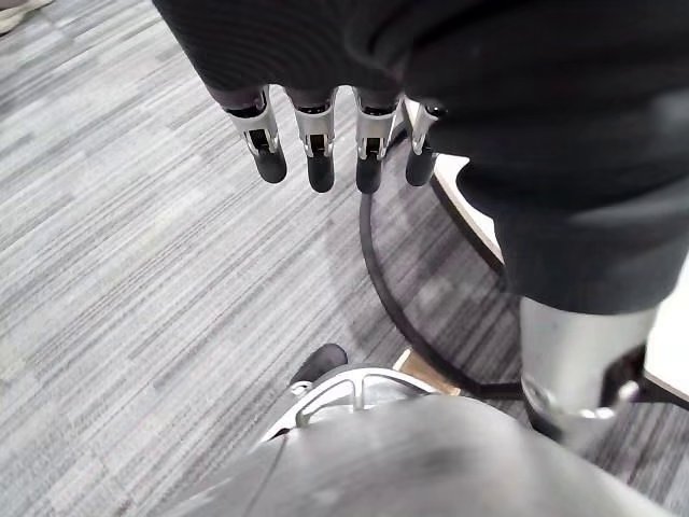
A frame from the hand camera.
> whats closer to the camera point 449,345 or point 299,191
point 449,345
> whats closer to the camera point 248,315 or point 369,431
point 369,431
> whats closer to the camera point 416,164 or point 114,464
point 416,164
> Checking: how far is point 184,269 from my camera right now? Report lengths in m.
0.576
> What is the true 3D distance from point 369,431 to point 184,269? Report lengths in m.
0.529
